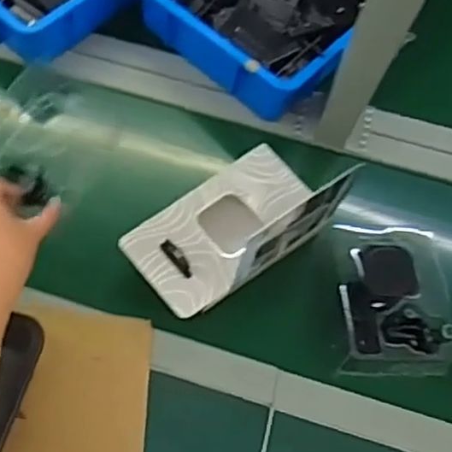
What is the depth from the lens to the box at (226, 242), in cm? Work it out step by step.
Edges: (162, 300), (364, 164)
Actual span across the line of sight ~ 26.1 cm
Span in pixels = sqrt((364 - 162)**2 + (300 - 164)**2) = 244 px
Focal length ~ 660 px
Depth = focal length * actual span / span in pixels = 660 * 26.1 / 244 = 70.6 cm
